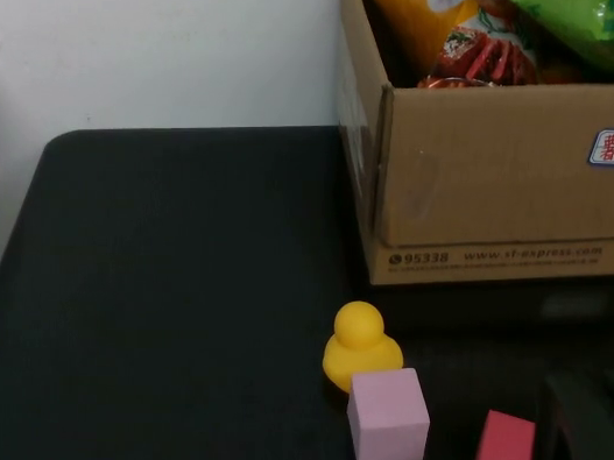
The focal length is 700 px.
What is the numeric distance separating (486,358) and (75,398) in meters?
0.245

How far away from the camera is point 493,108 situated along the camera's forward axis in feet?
1.258

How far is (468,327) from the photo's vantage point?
45.1cm

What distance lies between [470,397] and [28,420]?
0.250 m

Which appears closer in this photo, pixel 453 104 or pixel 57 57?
pixel 453 104

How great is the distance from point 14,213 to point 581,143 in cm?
52.0

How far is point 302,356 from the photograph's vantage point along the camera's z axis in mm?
430

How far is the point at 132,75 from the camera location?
605 millimetres

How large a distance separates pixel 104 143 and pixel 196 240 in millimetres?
160

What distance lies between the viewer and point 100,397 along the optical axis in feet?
1.333

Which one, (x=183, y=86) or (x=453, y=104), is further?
(x=183, y=86)

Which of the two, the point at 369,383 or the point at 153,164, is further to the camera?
the point at 153,164

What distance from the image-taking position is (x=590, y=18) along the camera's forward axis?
0.347 metres

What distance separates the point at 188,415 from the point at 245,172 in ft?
0.788

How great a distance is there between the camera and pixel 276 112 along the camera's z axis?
63.7 cm

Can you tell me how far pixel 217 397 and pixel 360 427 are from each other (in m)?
0.092

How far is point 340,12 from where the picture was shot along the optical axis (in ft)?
1.887

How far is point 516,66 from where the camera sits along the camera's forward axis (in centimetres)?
41.9

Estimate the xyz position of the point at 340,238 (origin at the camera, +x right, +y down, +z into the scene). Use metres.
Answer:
(0.025, 0.006, 0.518)

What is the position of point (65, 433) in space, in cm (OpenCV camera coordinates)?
(-13.2, 11.2, 38.7)

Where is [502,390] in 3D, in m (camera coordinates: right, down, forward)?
(0.115, 0.095, 0.413)
